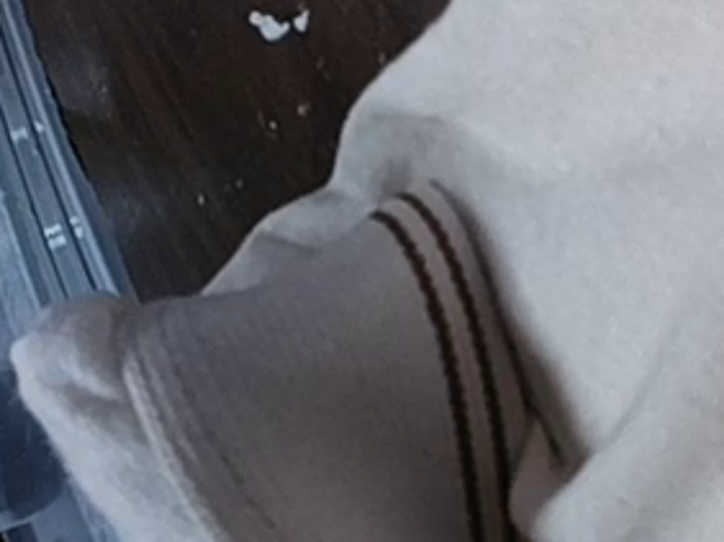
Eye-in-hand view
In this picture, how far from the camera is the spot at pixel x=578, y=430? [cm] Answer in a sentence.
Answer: The distance between the lens and the spot at pixel x=578, y=430 is 8.0 cm.
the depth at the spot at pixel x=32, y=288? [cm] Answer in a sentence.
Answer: The z-distance from the camera to the spot at pixel x=32, y=288 is 28.2 cm.
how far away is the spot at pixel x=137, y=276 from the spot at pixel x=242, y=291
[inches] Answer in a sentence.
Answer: Measured point to point, the spot at pixel x=242, y=291 and the spot at pixel x=137, y=276 are 4.6 in apart.
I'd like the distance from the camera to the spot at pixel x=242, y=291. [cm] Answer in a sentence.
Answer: From where the picture was taken, the spot at pixel x=242, y=291 is about 9.0 cm away.
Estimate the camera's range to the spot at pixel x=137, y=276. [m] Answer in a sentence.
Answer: The spot at pixel x=137, y=276 has a depth from the camera of 0.199 m.
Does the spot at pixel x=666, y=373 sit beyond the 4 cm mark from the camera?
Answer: yes
